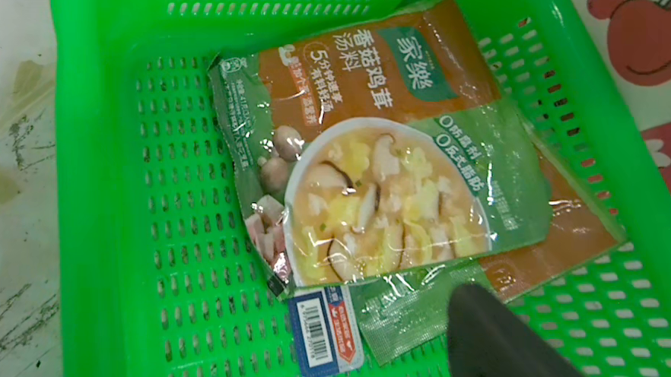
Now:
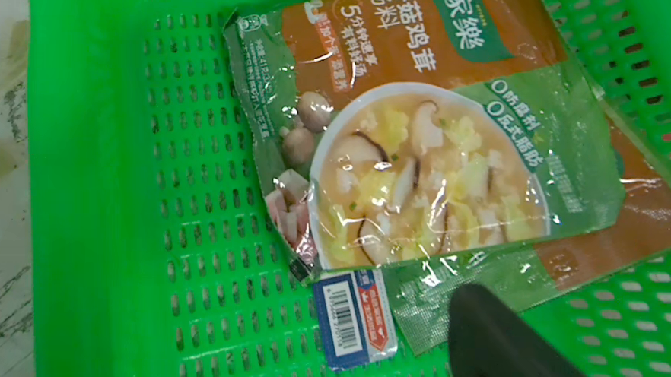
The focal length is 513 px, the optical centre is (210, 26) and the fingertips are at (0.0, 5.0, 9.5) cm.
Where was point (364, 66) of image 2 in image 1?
[331, 103]
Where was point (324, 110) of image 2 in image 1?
[297, 142]
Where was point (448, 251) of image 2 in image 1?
[406, 268]
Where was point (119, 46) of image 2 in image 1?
[116, 84]
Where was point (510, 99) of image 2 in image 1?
[456, 132]
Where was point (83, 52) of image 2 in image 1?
[98, 81]
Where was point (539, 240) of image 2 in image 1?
[483, 255]
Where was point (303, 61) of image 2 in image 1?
[278, 99]
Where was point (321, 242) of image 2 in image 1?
[295, 260]
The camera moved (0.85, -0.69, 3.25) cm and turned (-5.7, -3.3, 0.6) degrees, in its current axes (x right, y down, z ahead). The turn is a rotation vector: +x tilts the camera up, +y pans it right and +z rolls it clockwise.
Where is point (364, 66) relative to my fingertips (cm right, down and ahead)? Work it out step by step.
Same point in image 1: (331, 103)
Lens distortion: small, but non-square pixels can throw off triangulation
Depth by eye ~ 23.7 cm
Right of the camera = (x - centre x) * depth / focal length = (364 - 210) * 23.7 / 513 = 7.1 cm
Down from the camera = (y - centre y) * depth / focal length = (66 - 26) * 23.7 / 513 = 1.8 cm
From the fingertips = (right, down, depth) - fingertips = (7.1, 1.8, 23.7) - (0.0, 5.0, 9.5) = (7.1, -3.2, 14.2) cm
Between the fingers? no
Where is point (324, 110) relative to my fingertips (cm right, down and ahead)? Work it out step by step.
Same point in image 1: (297, 142)
Lens distortion: small, but non-square pixels can throw off triangulation
Depth by eye ~ 23.3 cm
Right of the camera ~ 5.2 cm
Down from the camera ~ 3.6 cm
From the fingertips = (right, down, depth) - fingertips = (5.2, 3.6, 23.3) - (0.0, 5.0, 9.5) = (5.2, -1.4, 13.8) cm
Between the fingers? no
